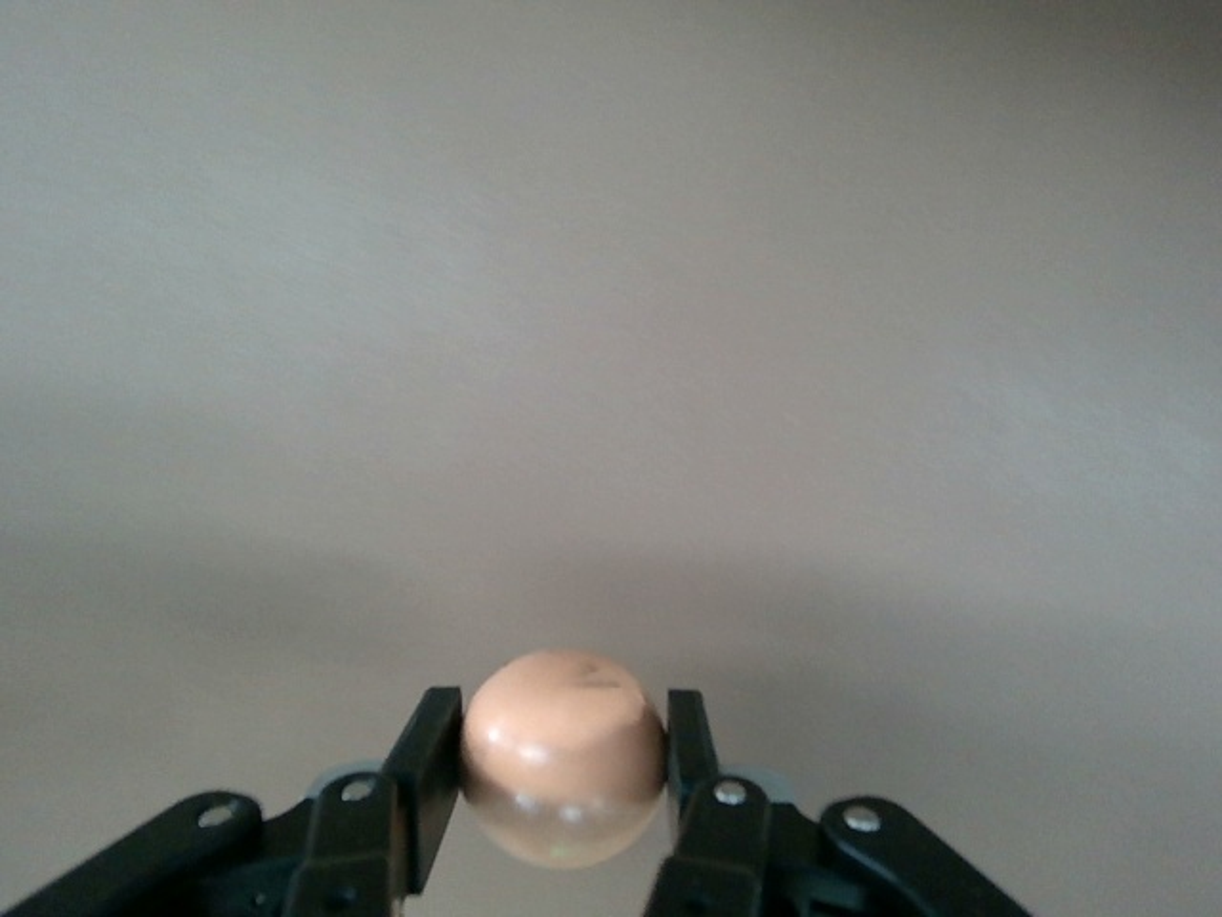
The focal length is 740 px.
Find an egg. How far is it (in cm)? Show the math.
Location: (566, 755)
Edges: (563, 650), (563, 868)
Apparent size = 868 - 650 = 218 px
True size: about 4.0 cm
Distance = focal length * true size / apparent size = 740 * 4.0 / 218 = 13.6 cm
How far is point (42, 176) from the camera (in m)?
0.300
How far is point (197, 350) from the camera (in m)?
0.303
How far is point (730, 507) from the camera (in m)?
0.306
